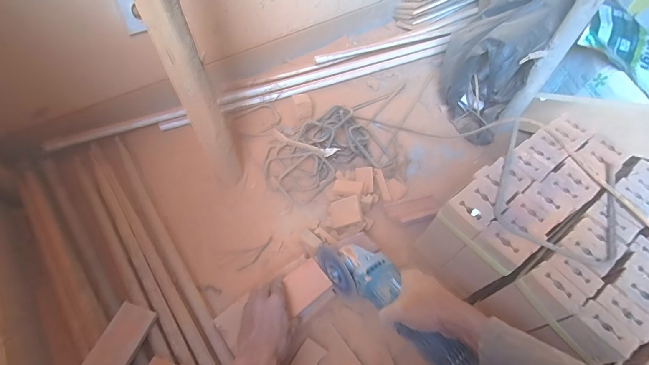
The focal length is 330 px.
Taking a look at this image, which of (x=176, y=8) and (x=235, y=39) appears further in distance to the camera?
(x=235, y=39)

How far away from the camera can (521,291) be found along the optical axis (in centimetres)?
46.4

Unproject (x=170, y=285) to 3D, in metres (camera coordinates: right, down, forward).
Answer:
(-0.287, 0.191, 0.606)

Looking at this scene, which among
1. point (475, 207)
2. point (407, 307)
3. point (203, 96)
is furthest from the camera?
point (203, 96)

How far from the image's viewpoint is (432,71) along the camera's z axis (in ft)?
3.519

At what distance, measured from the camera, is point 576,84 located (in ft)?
2.629

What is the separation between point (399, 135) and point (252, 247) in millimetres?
469

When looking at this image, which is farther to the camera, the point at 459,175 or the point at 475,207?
the point at 459,175

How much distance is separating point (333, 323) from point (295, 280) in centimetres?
12.1

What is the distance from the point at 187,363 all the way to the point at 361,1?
3.439ft

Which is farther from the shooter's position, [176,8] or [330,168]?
[330,168]

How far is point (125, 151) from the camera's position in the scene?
31.51 inches

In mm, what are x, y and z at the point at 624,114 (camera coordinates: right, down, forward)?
(623, -141, 675)

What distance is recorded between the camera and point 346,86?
1.005 metres

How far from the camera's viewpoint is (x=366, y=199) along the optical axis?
0.705 meters

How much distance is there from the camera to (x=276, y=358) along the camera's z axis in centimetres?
42.9

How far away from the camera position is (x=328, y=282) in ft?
1.889

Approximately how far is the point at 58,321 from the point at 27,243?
0.545 ft

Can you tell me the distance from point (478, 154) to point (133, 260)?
823 millimetres

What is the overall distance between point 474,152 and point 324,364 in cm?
61.4

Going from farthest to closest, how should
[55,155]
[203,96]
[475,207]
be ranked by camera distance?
[55,155]
[203,96]
[475,207]

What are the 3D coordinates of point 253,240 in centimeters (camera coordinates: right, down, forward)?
(-15.1, 12.4, 69.6)

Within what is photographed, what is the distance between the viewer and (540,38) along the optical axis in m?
0.722
